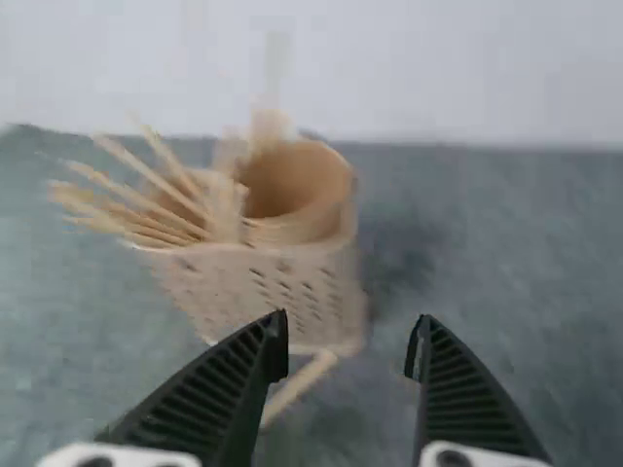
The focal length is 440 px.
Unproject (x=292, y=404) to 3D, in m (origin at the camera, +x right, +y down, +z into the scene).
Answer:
(-0.011, 0.142, 0.357)

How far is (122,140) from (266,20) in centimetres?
29.4

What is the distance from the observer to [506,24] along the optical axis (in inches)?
16.63

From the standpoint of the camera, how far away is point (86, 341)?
17.42 inches

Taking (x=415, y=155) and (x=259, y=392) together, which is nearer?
(x=259, y=392)

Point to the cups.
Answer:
(293, 195)

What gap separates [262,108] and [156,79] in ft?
0.49

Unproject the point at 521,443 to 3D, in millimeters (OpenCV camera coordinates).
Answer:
(40, 40, 82)

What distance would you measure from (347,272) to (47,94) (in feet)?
1.98

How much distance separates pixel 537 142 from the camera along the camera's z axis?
47.0 cm

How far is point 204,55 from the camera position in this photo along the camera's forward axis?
542 millimetres

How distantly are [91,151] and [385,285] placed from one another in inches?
18.66

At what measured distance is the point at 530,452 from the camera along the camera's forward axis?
8.0 cm

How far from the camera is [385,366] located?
360 mm

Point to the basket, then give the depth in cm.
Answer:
[264,277], 29.9 cm

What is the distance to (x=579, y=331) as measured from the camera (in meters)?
0.35

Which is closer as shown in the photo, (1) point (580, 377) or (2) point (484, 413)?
(2) point (484, 413)

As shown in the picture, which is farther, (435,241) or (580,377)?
(435,241)

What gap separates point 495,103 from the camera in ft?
1.60
